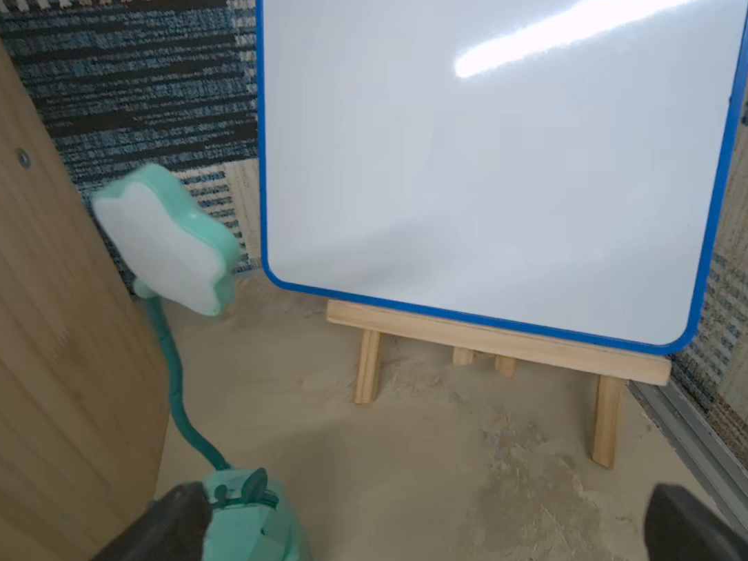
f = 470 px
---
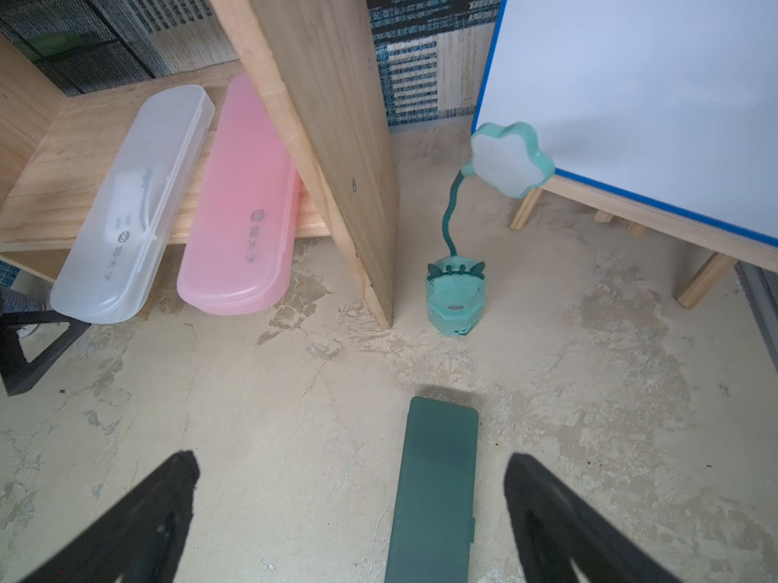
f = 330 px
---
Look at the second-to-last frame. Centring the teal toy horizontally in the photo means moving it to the right.
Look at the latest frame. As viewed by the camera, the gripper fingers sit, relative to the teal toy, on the left.
